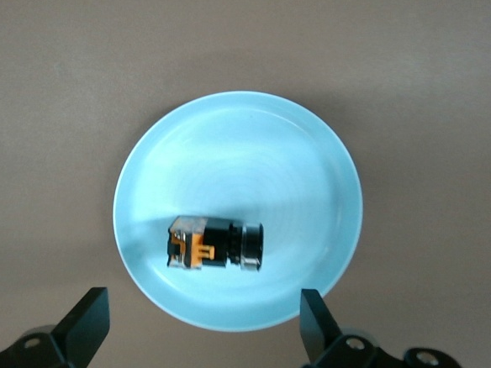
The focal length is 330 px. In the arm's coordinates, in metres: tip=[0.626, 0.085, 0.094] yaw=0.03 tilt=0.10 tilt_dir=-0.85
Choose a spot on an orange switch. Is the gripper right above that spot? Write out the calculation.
Orange switch: at (214, 244)
Where the gripper would land: (203, 258)
Error right in the picture ≈ 0.007 m
Error up in the picture ≈ 0.010 m
Picture right, in the arm's axes = (cos(yaw), sin(yaw)) = (cos(0.03), sin(0.03)) = (1.000, 0.030)
Picture up, in the arm's axes = (-sin(yaw), cos(yaw)) = (-0.030, 1.000)
Move = error right · picture right + error up · picture up = 0.007 · (1.000, 0.030) + 0.010 · (-0.030, 1.000) = (0.007, 0.010) m
Target = tip + move = (0.626, 0.085) + (0.007, 0.010) = (0.633, 0.095) m
Distance to move = √(0.007² + 0.010²) = 0.012 m
Lined up (within 0.02 m)? 0.012 < 0.02, so yes
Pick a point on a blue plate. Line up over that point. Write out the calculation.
Blue plate: at (239, 154)
Where the gripper would land: (203, 258)
Error right in the picture ≈ 0.029 m
Error up in the picture ≈ 0.069 m
Picture right, in the arm's axes = (cos(yaw), sin(yaw)) = (cos(0.03), sin(0.03)) = (1.000, 0.030)
Picture up, in the arm's axes = (-sin(yaw), cos(yaw)) = (-0.030, 1.000)
Move = error right · picture right + error up · picture up = 0.029 · (1.000, 0.030) + 0.069 · (-0.030, 1.000) = (0.027, 0.070) m
Target = tip + move = (0.626, 0.085) + (0.027, 0.070) = (0.653, 0.155) m
Distance to move = √(0.027² + 0.070²) = 0.075 m
Lined up to begin with (within 0.02 m)? 0.075 ≥ 0.02, so no
